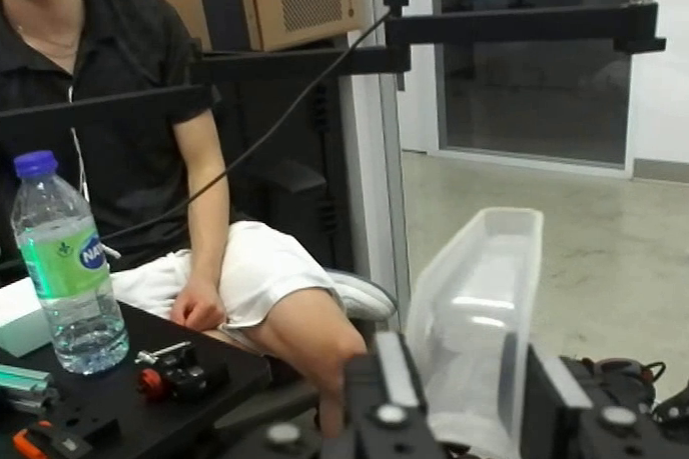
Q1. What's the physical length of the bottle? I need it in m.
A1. 0.211 metres

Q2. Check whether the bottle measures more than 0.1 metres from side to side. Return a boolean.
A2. False

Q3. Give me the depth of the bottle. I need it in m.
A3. 0.670 metres

